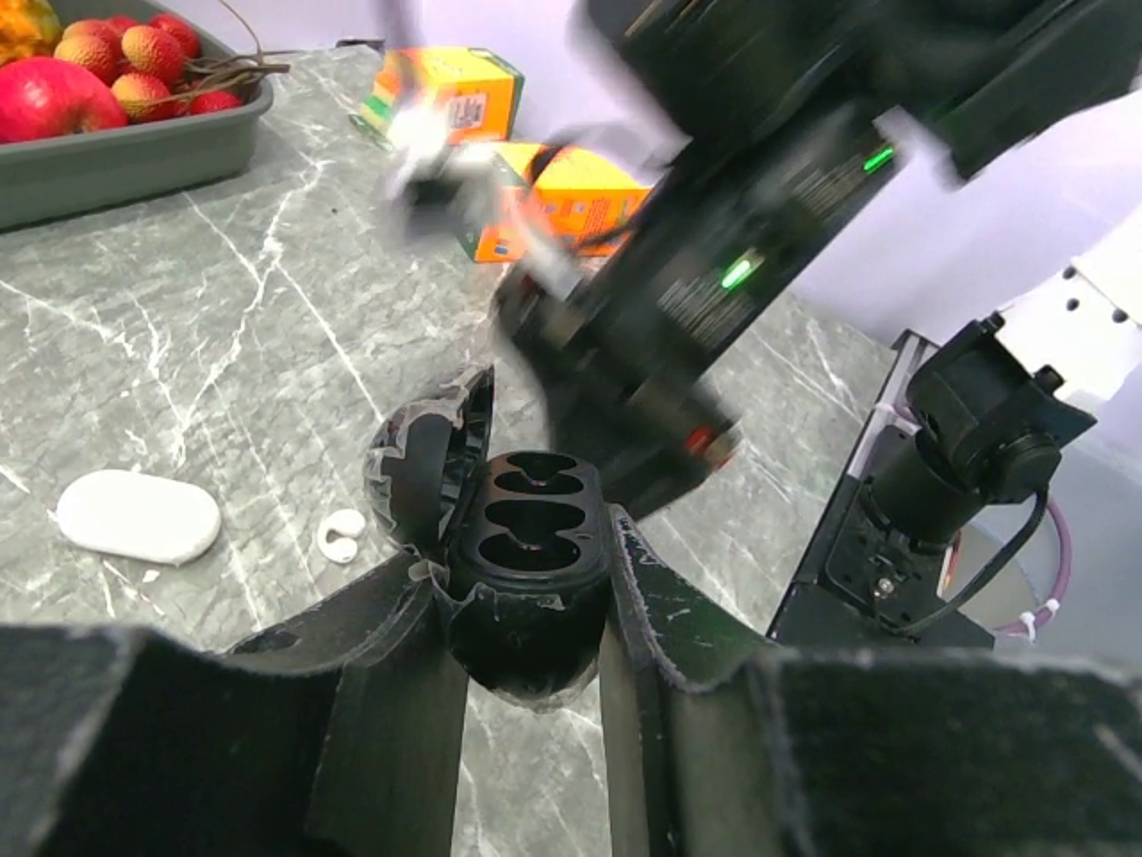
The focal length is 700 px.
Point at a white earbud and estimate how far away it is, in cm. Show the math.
Position in the image: (347, 522)
Opposite edges: (332, 559), (348, 510)
Apparent size = sqrt((348 - 332)^2 + (559 - 510)^2) = 52 px
True size ≈ 2.6 cm
Distance = focal length * true size / apparent size = 700 * 2.6 / 52 = 35.0 cm
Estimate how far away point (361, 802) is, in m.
0.062
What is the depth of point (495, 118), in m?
0.719
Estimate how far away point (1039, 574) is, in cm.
50.0
